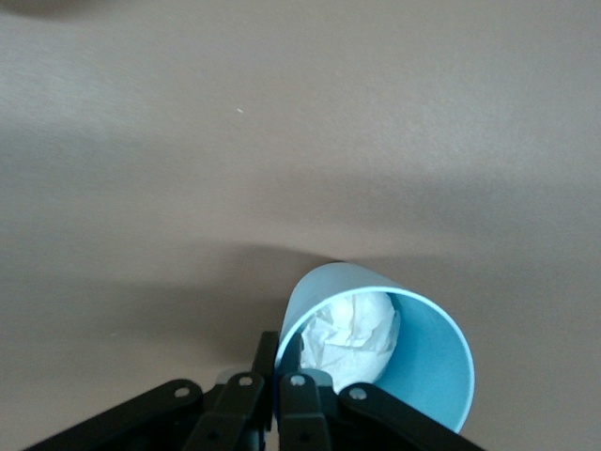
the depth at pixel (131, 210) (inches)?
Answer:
Looks like 7.5 inches.
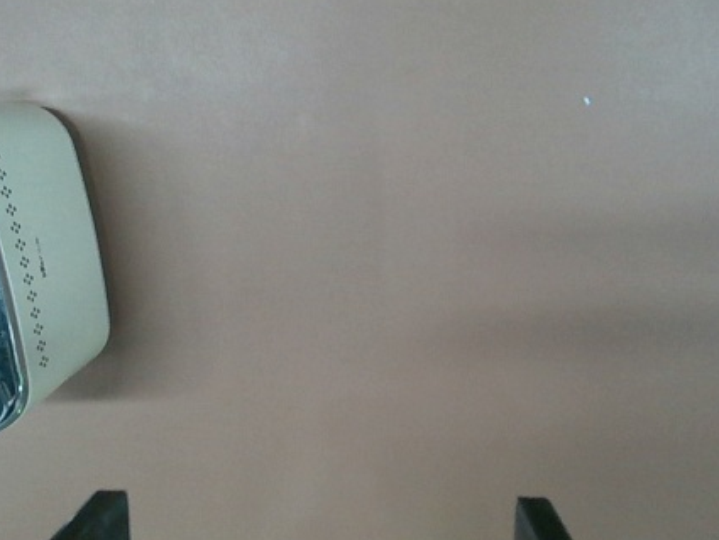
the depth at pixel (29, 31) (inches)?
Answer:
Looks like 23.4 inches.
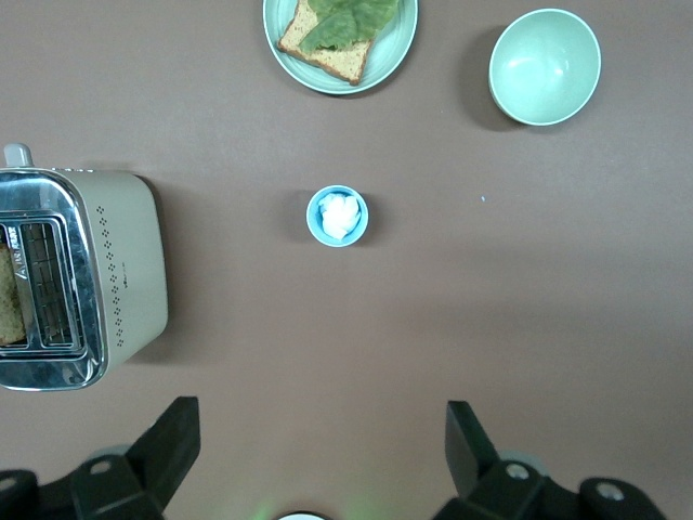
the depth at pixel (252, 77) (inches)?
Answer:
Looks like 22.5 inches.
